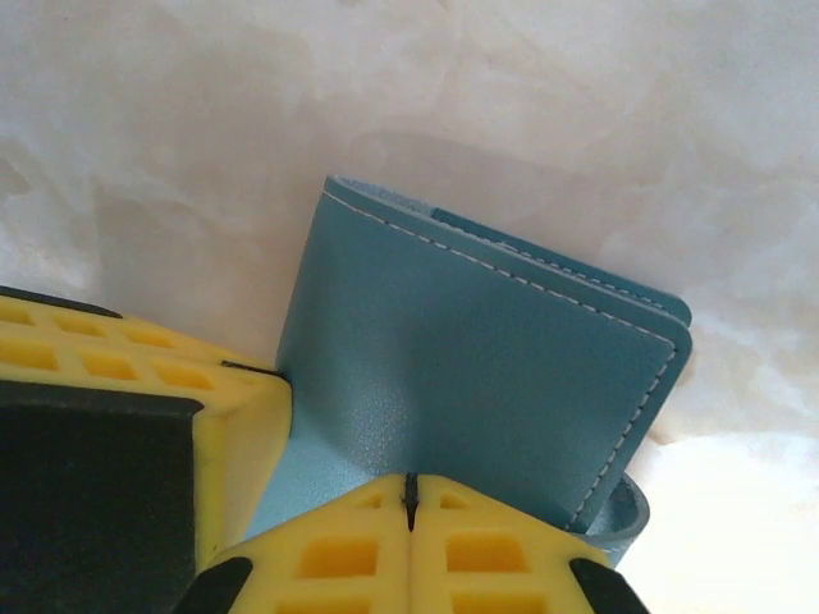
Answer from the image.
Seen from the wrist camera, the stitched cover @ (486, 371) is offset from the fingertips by 13 millimetres to the right.
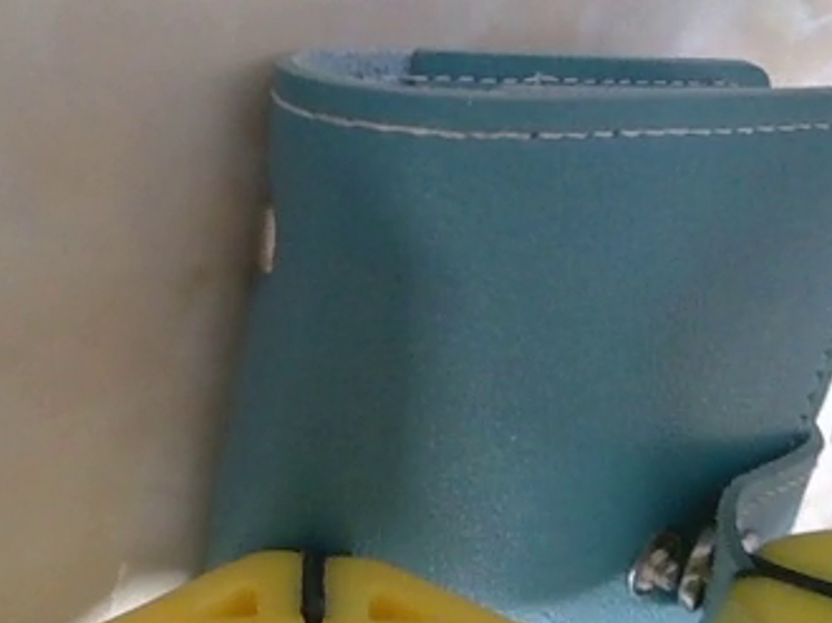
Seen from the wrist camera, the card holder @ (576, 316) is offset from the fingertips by 24 millimetres to the right.
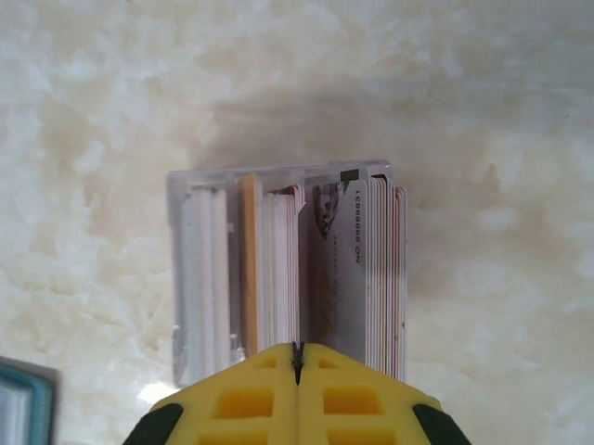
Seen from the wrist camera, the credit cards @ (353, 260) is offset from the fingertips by 19 millimetres to the right.
